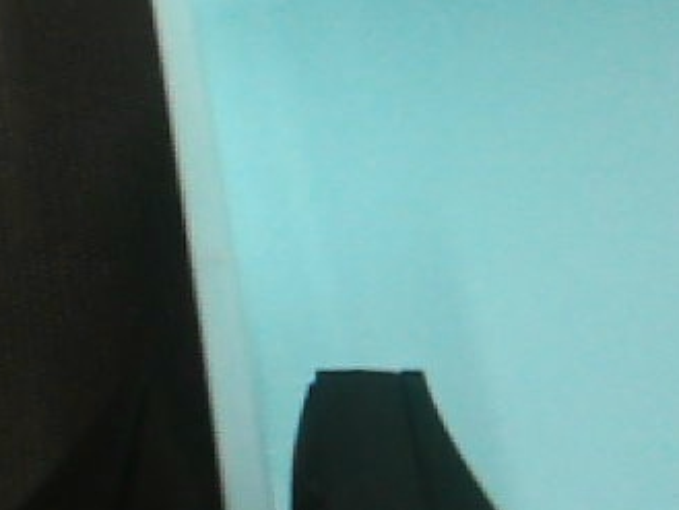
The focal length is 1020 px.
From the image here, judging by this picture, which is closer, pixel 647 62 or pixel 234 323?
pixel 234 323

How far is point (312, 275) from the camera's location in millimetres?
214

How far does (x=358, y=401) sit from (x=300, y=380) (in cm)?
11.0

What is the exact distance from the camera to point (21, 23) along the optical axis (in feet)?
0.826

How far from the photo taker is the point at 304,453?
9.6 cm

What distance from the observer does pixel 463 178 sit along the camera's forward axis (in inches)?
8.63

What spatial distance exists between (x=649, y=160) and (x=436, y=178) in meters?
0.046

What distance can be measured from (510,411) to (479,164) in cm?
5.1

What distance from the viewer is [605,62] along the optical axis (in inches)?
8.94

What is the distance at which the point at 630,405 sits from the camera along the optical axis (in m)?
0.218

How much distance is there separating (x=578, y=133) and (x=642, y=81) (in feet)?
0.063

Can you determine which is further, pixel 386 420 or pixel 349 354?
pixel 349 354

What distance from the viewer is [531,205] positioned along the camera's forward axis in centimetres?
22.0

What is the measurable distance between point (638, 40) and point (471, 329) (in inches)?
2.94

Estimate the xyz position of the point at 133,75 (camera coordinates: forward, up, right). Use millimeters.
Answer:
(253, 45, -52)

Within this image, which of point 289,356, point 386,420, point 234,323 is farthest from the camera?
point 289,356

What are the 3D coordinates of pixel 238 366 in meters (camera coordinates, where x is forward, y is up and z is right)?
(0.144, -0.015, -0.014)

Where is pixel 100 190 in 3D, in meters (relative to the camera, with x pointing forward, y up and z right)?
(0.244, 0.015, -0.058)

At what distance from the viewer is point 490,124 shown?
0.727 feet

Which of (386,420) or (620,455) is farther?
(620,455)

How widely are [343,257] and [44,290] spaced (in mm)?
74

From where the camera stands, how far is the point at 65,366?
23.5 centimetres

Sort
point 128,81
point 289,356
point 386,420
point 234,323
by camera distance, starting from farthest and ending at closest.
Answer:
point 128,81
point 289,356
point 234,323
point 386,420
